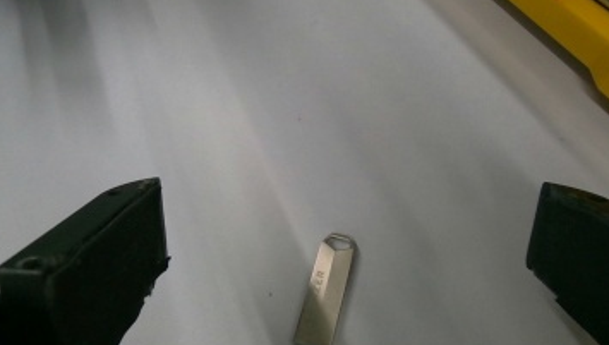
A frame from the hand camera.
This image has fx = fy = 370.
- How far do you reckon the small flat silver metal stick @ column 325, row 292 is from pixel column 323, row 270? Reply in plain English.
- Roughly 0.8 cm in a straight line.
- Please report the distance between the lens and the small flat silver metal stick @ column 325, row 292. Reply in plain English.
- Roughly 12.8 cm.
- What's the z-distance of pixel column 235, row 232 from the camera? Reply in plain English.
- Somewhere near 14.4 cm.
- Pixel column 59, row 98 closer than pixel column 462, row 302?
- nope
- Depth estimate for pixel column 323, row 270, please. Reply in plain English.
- The camera is 13.2 cm from pixel column 323, row 270.
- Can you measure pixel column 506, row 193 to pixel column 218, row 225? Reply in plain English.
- Roughly 11.0 cm in a straight line.
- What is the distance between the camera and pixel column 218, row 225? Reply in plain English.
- 14.6 cm or so.
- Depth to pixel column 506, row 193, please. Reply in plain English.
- Around 13.8 cm.
